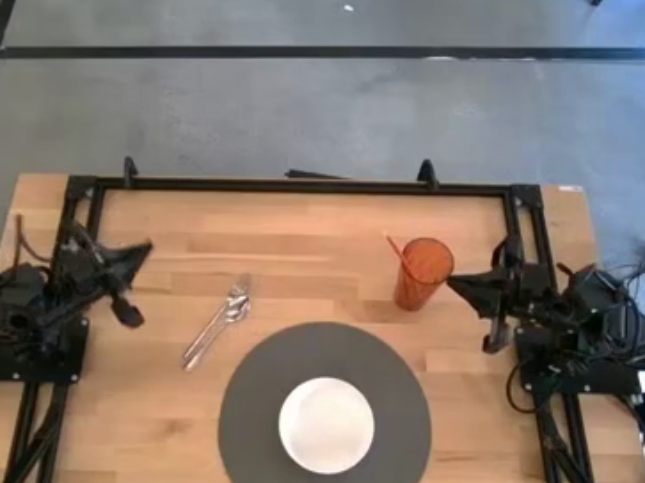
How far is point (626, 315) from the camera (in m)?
0.844
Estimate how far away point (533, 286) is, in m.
0.792
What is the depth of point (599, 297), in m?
0.767
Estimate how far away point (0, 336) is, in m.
0.856
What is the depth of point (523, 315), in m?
0.853
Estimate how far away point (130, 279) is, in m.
0.893
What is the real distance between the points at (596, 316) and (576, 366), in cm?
15.1
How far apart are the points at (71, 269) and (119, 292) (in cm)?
9.2
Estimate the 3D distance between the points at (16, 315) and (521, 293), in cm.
73.2
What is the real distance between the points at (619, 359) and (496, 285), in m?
0.252
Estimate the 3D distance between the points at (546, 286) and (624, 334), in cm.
13.0
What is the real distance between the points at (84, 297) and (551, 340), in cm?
75.0
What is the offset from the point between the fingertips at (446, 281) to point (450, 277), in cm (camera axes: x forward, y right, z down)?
-0.4, 0.4, -0.6
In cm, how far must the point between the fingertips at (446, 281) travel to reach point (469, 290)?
3.7
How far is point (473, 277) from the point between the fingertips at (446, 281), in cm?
4.0
